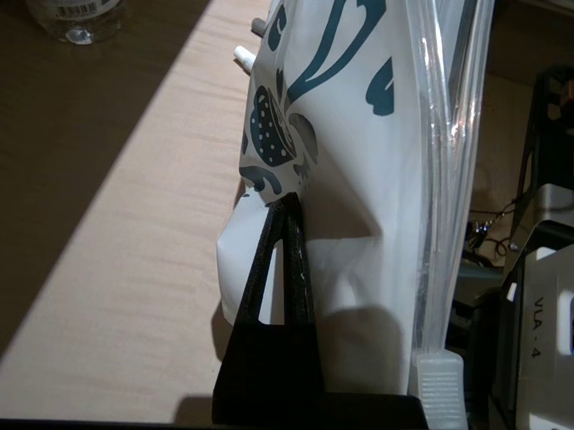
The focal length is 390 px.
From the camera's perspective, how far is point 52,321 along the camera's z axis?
202 mm

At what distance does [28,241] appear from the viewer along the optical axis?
0.715 ft

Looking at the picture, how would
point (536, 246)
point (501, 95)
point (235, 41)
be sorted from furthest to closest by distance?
point (501, 95) → point (536, 246) → point (235, 41)

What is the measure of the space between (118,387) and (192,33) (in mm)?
261

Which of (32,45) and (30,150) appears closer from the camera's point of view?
(30,150)

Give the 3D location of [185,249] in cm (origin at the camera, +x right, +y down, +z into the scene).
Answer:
(-6.1, 2.1, 23.1)

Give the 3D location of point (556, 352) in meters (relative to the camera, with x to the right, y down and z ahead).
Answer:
(0.241, 0.124, 0.357)

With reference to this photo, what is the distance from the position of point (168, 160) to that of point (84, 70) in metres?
0.101

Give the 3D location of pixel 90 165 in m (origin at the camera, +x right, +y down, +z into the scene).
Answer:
(-0.127, -0.032, 0.245)

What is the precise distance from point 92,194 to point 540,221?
1.516 feet

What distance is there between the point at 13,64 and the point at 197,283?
21.3 centimetres

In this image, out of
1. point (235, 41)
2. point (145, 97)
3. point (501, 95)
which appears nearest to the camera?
point (145, 97)

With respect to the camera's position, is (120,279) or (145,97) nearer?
(120,279)

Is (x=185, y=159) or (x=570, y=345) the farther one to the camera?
(x=570, y=345)

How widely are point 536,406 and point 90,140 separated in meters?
0.432

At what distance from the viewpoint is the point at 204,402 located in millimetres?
198

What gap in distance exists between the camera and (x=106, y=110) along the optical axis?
0.869 ft

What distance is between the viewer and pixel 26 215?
224 millimetres

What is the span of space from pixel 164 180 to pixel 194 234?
0.043 metres

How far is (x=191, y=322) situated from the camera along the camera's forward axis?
0.214 meters

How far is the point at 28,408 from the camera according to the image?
183 millimetres

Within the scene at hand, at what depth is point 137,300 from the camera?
21.4cm

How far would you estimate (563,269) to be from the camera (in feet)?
1.267
